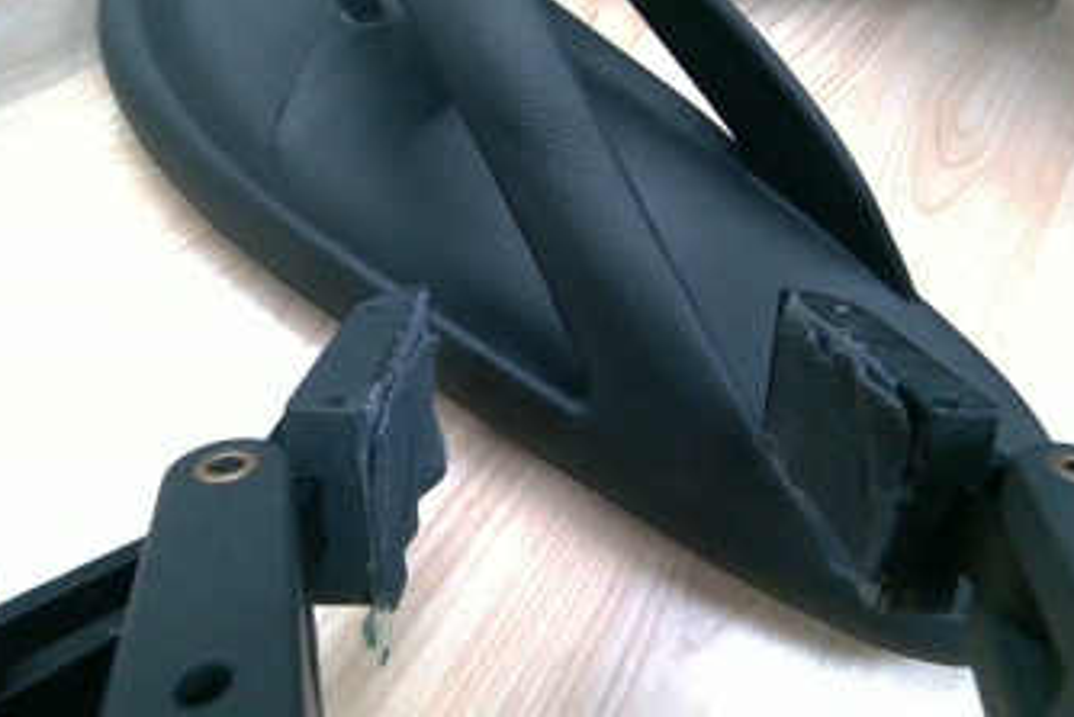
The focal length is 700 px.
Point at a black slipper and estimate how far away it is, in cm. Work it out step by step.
Location: (413, 136)
Opposite edges: (467, 406), (735, 17)
Span in the image = √((735 − 467)² + (406 − 17)²) = 472 px
True span ≈ 11.2 cm
Depth = focal length × true span ÷ span in the image = 700 × 11.2 ÷ 472 = 16.6 cm
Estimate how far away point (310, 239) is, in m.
0.149
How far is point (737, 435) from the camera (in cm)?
14.0
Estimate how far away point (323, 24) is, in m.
0.180
